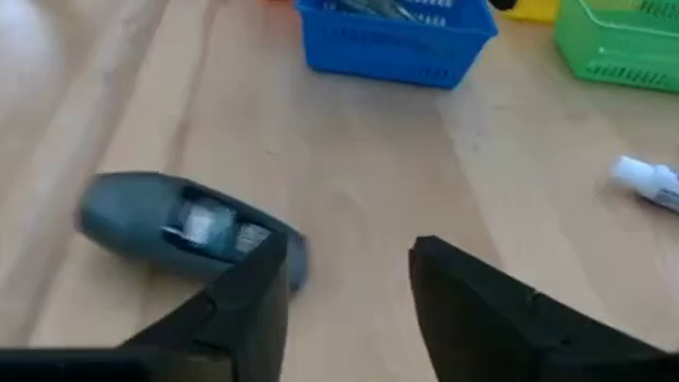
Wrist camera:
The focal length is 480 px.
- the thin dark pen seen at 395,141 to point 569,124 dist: No thin dark pen in this image
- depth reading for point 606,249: 11.6 inches
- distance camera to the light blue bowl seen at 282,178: Light blue bowl not found
